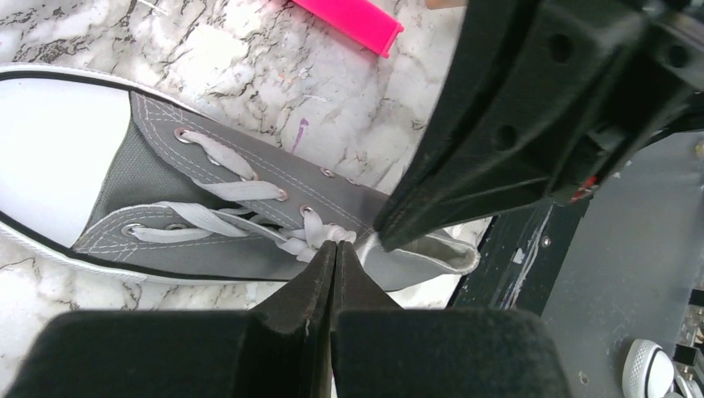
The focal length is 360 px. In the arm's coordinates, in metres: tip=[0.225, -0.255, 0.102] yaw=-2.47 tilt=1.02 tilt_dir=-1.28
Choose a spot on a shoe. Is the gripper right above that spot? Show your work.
Shoe: pixel (150, 196)
Going straight down, the gripper lands at: (268, 238)
Error right in the picture ≈ -0.067 m
Error up in the picture ≈ 0.022 m
Picture right, in the arm's axes = (cos(yaw), sin(yaw)) = (cos(-2.47), sin(-2.47)) = (-0.783, -0.622)
Picture up, in the arm's axes = (-sin(yaw), cos(yaw)) = (0.622, -0.783)
Move = error right × picture right + error up × picture up = -0.067 × (-0.783, -0.622) + 0.022 × (0.622, -0.783) = (0.066, 0.024) m
Target = tip + move = (0.225, -0.255) + (0.066, 0.024) = (0.291, -0.231) m
Length of the move = √(0.066² + 0.024²) = 0.070 m
Lined up (within 0.02 m)? 0.070 ≥ 0.02, so no
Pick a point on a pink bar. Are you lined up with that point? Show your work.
Pink bar: pixel (353, 16)
Going straight down, the gripper lands at: (268, 238)
Error right in the picture ≈ 0.049 m
Error up in the picture ≈ 0.146 m
Picture right, in the arm's axes = (cos(yaw), sin(yaw)) = (cos(-2.47), sin(-2.47)) = (-0.783, -0.622)
Picture up, in the arm's axes = (-sin(yaw), cos(yaw)) = (0.622, -0.783)
Move = error right × picture right + error up × picture up = 0.049 × (-0.783, -0.622) + 0.146 × (0.622, -0.783) = (0.052, -0.145) m
Target = tip + move = (0.225, -0.255) + (0.052, -0.145) = (0.277, -0.400) m
Length of the move = √(0.052² + (-0.145)²) = 0.154 m
Lined up (within 0.02 m)? 0.154 ≥ 0.02, so no
